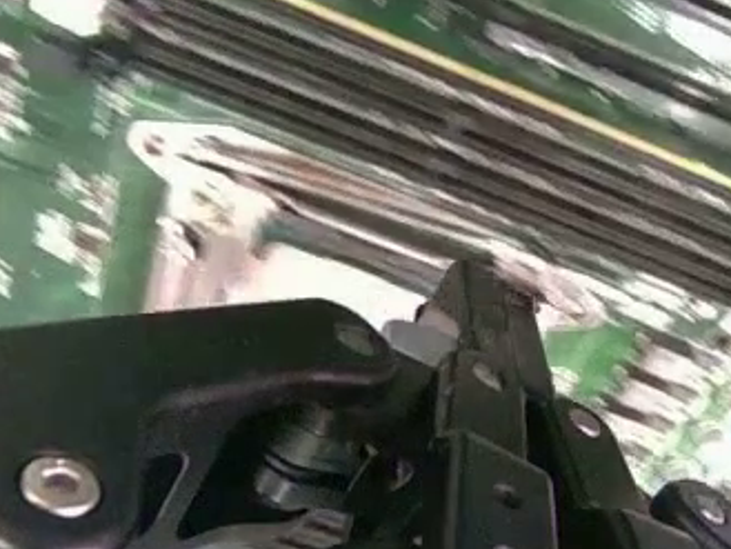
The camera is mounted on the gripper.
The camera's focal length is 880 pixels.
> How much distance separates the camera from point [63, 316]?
The depth is 8.5 inches.
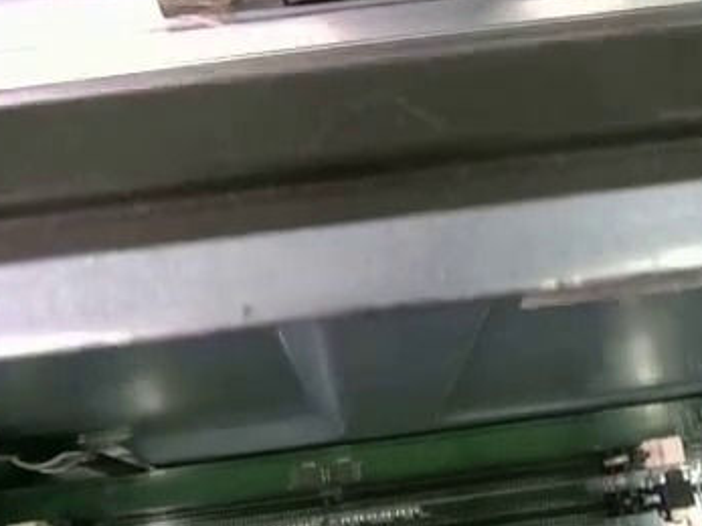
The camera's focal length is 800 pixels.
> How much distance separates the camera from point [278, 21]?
The depth is 10.6 inches.
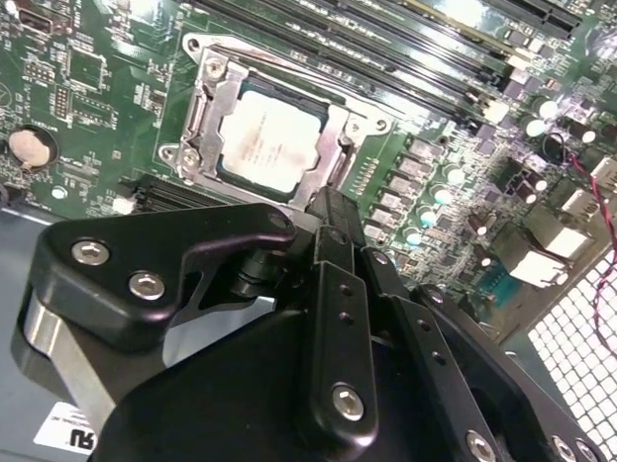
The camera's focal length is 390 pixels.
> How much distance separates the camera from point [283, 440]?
The depth is 2.4 inches.
